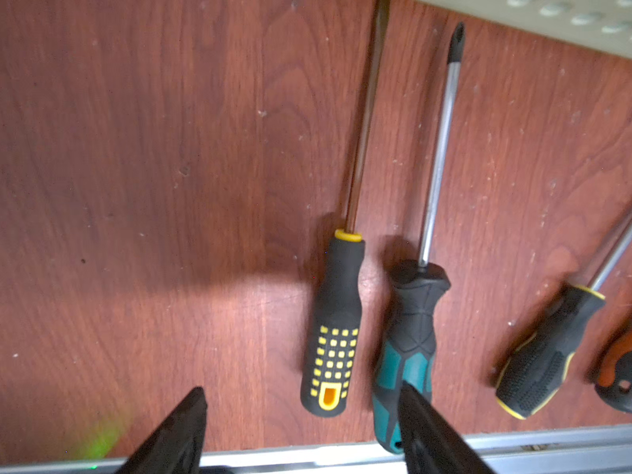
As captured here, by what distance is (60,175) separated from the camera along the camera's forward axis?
4.68 inches

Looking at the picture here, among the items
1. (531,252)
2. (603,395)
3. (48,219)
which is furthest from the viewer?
(603,395)

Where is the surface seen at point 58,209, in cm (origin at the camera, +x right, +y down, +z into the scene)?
(-12.4, -1.2, 12.2)

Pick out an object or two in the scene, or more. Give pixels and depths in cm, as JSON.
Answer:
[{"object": "black-and-yellow screwdriver", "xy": [335, 324], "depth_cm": 13.5}]

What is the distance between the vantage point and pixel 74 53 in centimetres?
10.8

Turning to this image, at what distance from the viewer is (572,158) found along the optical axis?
15.2 cm

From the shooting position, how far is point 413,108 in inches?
5.24

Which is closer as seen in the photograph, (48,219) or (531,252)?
(48,219)

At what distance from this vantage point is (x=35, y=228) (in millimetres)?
123

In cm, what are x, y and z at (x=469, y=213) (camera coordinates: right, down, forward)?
(8.5, -1.2, 15.2)

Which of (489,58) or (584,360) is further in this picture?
(584,360)

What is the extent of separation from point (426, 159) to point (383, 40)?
0.06m

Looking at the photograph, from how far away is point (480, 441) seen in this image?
0.20 metres

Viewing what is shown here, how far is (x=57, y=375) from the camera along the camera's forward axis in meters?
0.14

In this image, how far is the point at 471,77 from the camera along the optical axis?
0.13m

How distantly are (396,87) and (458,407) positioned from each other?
20.0 centimetres

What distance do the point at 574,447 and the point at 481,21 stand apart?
0.30m

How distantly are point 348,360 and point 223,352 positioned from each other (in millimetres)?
73
